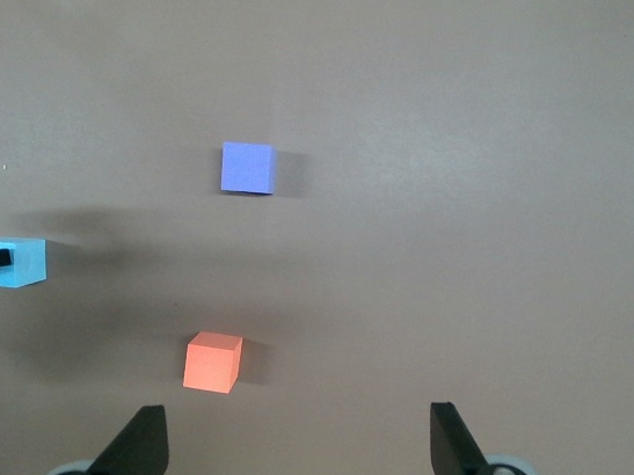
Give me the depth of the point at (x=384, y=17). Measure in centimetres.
~59.8cm

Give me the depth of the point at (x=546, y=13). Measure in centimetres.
~58.8cm

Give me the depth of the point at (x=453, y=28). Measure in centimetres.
~59.5cm

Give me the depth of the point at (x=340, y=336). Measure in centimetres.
~64.5cm

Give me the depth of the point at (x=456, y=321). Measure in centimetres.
~63.6cm

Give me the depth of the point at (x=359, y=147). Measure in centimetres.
~61.7cm

